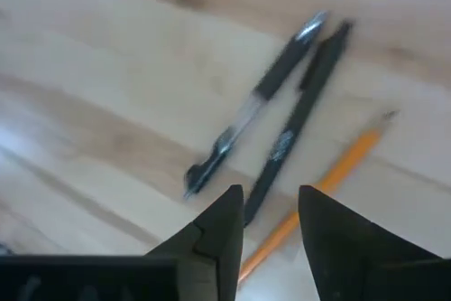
### What's the along-axis gap between the gripper tips and the orange pencil at (337,174)?
1: 0.7 inches 2: 1.2 inches 3: 2.1 inches 4: 0.4 inches
3

### Tell me which way, left or right, the TCP should go for the orange pencil at (337,174).
1: right 2: left
1

